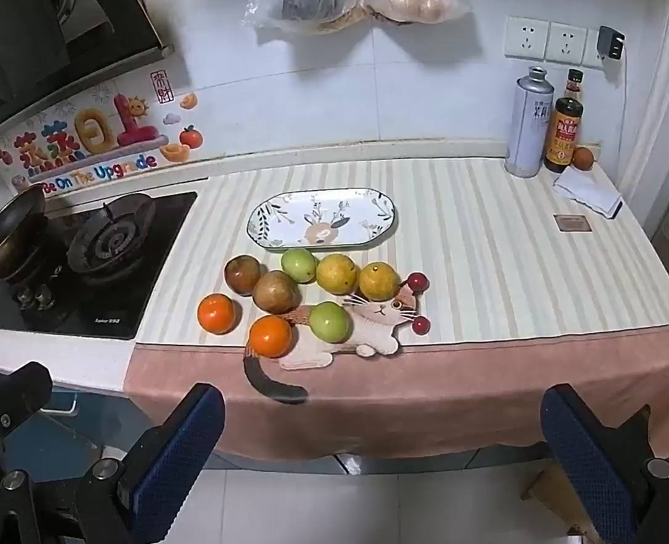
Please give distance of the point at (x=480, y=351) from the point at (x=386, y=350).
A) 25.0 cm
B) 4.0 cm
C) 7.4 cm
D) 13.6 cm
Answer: D)
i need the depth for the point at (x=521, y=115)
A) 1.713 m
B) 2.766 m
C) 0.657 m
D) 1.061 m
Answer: C)
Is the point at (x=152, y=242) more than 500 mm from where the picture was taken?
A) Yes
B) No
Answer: A)
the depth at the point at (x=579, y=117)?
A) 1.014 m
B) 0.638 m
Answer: B)
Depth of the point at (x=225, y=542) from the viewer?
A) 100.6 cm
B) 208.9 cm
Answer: A)
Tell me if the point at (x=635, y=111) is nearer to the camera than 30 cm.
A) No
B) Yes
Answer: A)
